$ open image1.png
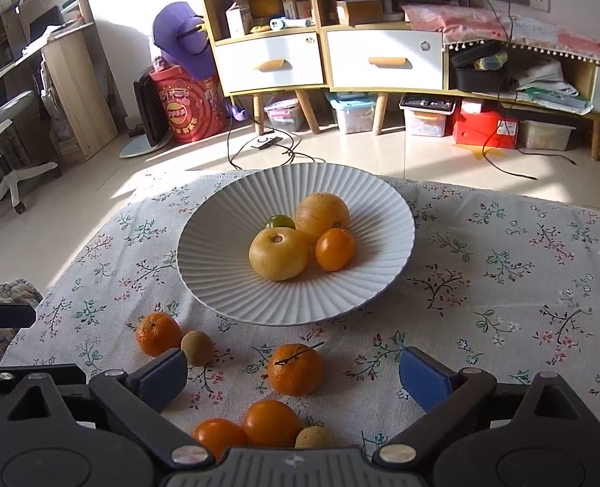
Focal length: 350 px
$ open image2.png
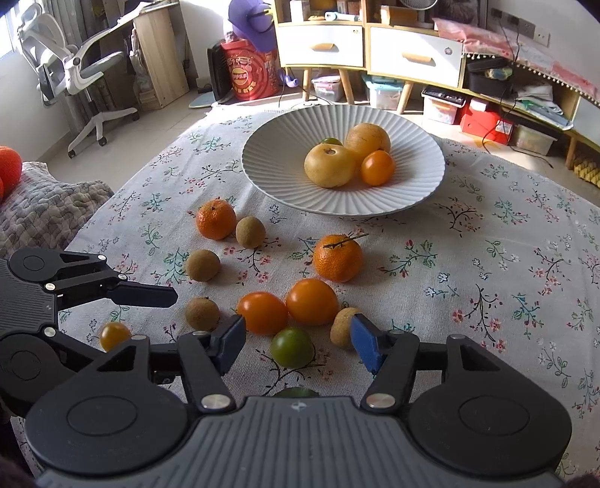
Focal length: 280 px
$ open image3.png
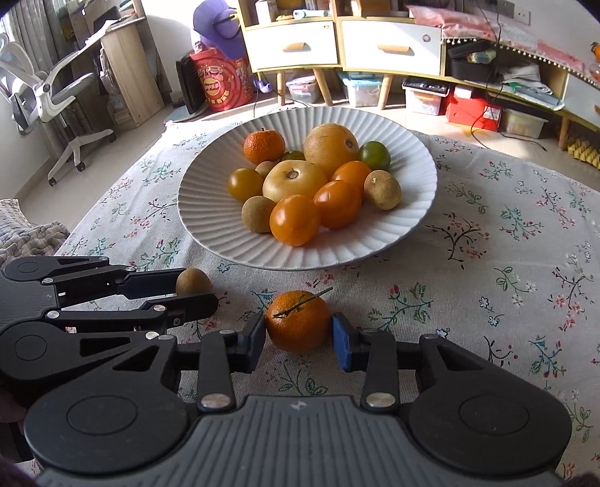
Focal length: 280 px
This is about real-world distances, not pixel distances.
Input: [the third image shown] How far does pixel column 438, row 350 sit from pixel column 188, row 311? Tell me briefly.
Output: Roughly 0.14 m in a straight line.
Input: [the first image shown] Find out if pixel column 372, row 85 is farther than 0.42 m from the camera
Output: Yes
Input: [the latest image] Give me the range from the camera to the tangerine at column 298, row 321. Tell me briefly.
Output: It's roughly 0.13 m from the lens.
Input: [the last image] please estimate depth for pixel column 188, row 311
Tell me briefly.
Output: The camera is 0.16 m from pixel column 188, row 311.
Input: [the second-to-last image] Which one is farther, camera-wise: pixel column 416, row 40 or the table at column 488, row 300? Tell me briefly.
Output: Pixel column 416, row 40 sits farther back.
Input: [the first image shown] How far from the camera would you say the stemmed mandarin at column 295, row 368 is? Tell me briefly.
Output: It's about 0.21 m away.
